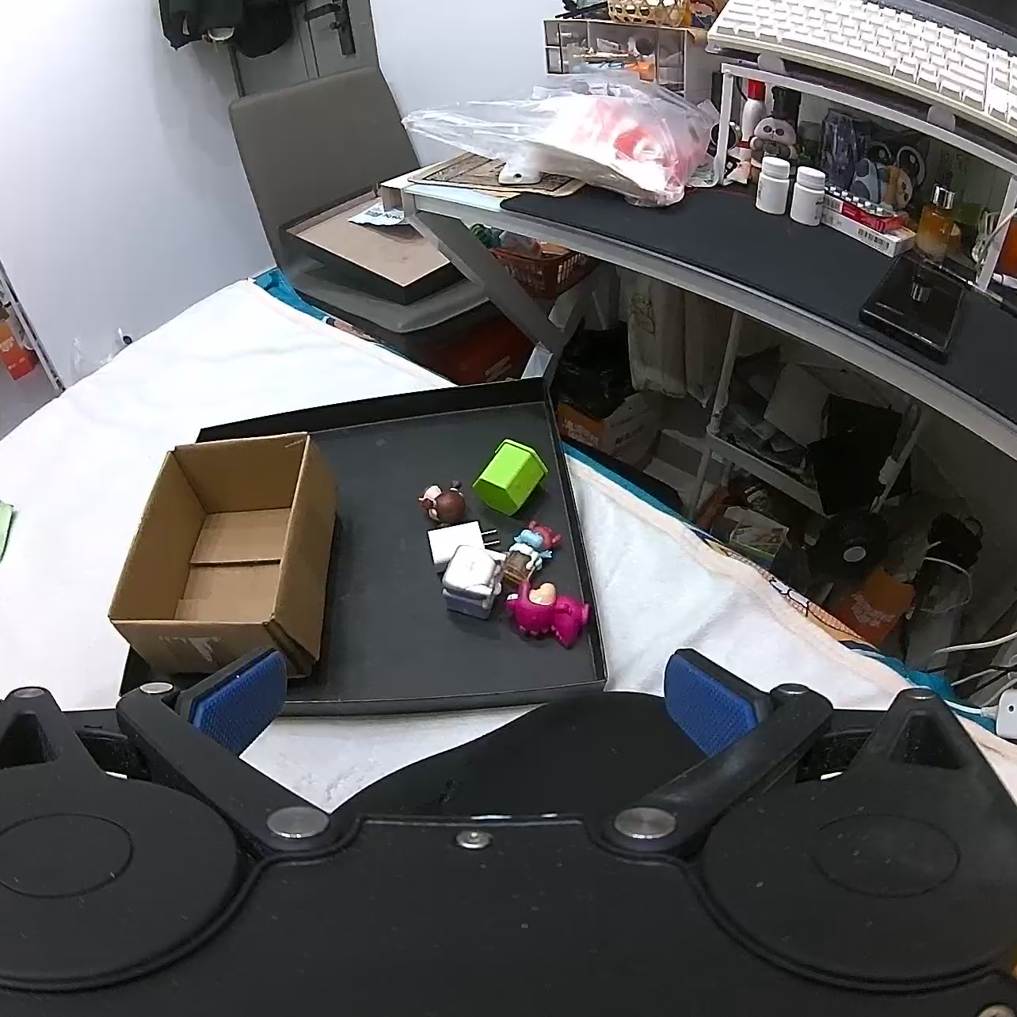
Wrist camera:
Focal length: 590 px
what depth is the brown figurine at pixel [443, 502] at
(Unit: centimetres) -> Around 51.1 centimetres
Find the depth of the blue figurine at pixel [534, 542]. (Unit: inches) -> Around 18.9 inches
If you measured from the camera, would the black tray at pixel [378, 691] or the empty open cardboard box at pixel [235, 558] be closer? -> The black tray
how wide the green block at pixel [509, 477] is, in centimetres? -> Around 4.9 centimetres
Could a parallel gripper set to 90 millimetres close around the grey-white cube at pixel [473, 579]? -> Yes
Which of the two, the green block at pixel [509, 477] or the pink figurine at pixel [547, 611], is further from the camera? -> The green block
